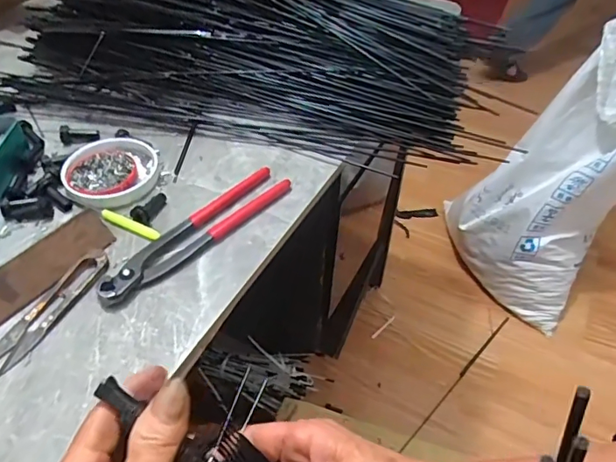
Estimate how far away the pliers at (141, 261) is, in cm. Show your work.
Opposite edges: (101, 304), (285, 179)
Actual size parallel to the image plane ≈ 19.5 cm
Size in the image = √((285 − 101)² + (304 − 179)²) = 222 px
Focal length ≈ 500 px
Distance = focal length × actual size ÷ size in the image = 500 × 19.5 ÷ 222 = 43.9 cm
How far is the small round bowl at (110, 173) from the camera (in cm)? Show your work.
Opposite edges: (60, 172), (160, 172)
Actual size parallel to the image plane ≈ 10.0 cm
Size in the image = 160 − 60 = 100 px
Distance = focal length × actual size ÷ size in the image = 500 × 10.0 ÷ 100 = 50.0 cm
